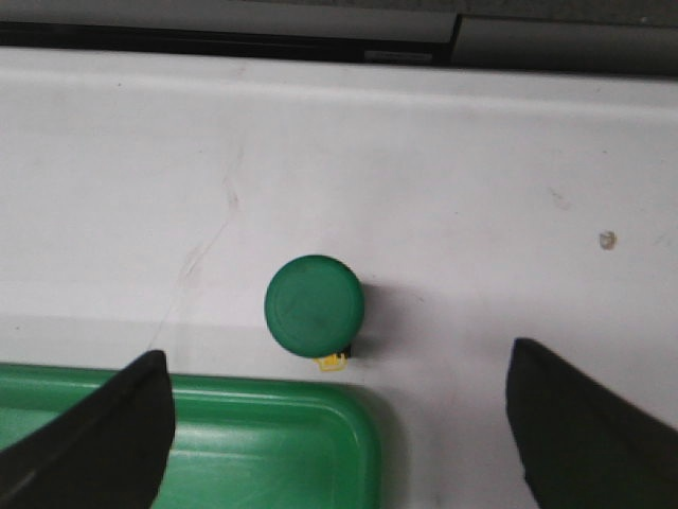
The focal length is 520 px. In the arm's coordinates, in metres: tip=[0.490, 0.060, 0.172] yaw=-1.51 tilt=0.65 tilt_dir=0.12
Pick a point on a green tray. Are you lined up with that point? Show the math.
Green tray: at (262, 444)
Where the gripper would land if it went straight down: (363, 394)
Gap right in the image: about -0.050 m
Gap up in the image: about -0.022 m
Image right, in the arm's axes = (cos(yaw), sin(yaw)) = (cos(-1.51), sin(-1.51)) = (0.061, -0.998)
Image up, in the arm's axes = (-sin(yaw), cos(yaw)) = (0.998, 0.061)
Move = gap right * image right + gap up * image up = -0.050 * (0.061, -0.998) + (-0.022) * (0.998, 0.061) = (-0.025, 0.049) m
Goal = tip + move = (0.490, 0.060) + (-0.025, 0.049) = (0.465, 0.109) m
Length of the move = sqrt((-0.025)^2 + 0.049^2) = 0.055 m
Lined up (within 0.02 m)? 0.055 >= 0.02, so no
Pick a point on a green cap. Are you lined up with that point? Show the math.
Green cap: at (314, 308)
Where the gripper would land if it went straight down: (363, 394)
Gap right in the image: about -0.016 m
Gap up in the image: about 0.030 m
Image right, in the arm's axes = (cos(yaw), sin(yaw)) = (cos(-1.51), sin(-1.51)) = (0.061, -0.998)
Image up, in the arm's axes = (-sin(yaw), cos(yaw)) = (0.998, 0.061)
Move = gap right * image right + gap up * image up = -0.016 * (0.061, -0.998) + 0.030 * (0.998, 0.061) = (0.029, 0.018) m
Goal = tip + move = (0.490, 0.060) + (0.029, 0.018) = (0.519, 0.078) m
Length of the move = sqrt(0.029^2 + 0.018^2) = 0.034 m
Lined up (within 0.02 m)? 0.034 >= 0.02, so no
